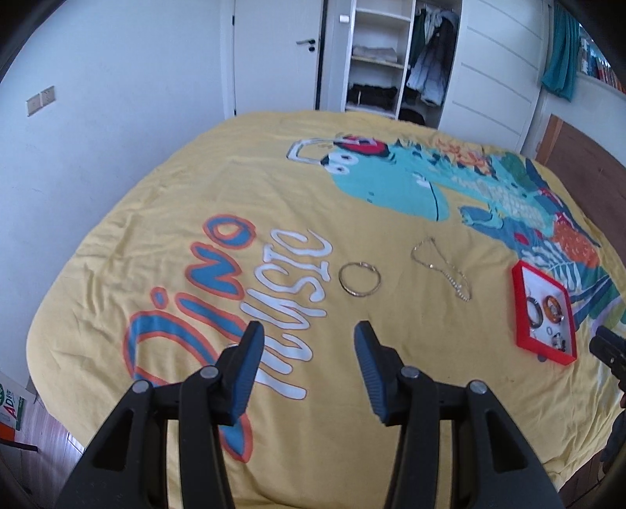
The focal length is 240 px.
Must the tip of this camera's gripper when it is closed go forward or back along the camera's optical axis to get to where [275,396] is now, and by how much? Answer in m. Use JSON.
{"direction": "forward", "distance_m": 0.118}

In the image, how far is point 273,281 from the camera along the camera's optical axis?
1.188 ft

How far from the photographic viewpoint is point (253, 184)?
538mm

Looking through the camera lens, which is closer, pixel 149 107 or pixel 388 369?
pixel 388 369

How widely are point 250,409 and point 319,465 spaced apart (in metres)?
0.104

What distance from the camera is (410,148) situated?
0.763 m

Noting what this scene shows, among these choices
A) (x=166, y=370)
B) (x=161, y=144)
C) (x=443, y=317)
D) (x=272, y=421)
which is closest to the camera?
(x=272, y=421)

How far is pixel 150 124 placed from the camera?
1.114m

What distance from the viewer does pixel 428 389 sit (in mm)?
66

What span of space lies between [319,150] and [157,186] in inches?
19.73

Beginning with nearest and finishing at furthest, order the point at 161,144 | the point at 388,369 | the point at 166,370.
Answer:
the point at 388,369, the point at 166,370, the point at 161,144

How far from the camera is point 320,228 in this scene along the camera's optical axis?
452mm

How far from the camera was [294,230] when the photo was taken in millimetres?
441

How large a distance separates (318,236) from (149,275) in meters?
0.316

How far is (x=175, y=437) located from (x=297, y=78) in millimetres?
2153

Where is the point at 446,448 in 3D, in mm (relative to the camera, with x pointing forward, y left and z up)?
(205, -178, -240)

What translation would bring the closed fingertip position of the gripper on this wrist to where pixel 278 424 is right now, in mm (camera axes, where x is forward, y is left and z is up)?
(96, 35, -145)

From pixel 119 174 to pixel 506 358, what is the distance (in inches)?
69.32

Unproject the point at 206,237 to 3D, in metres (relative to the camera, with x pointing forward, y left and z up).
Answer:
(0.419, 0.193, 0.049)

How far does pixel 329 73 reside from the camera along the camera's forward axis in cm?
148.2

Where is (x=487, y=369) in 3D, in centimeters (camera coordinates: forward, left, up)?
(27.8, -28.2, -16.7)

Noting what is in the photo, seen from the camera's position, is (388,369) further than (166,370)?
No

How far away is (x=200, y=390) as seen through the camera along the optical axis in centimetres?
6.6

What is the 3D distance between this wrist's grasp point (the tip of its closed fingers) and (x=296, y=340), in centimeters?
18.4

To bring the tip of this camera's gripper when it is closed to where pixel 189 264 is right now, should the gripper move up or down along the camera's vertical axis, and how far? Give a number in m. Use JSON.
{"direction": "up", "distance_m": 0.034}

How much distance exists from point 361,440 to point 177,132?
6.492 feet

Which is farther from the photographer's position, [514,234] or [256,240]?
[514,234]
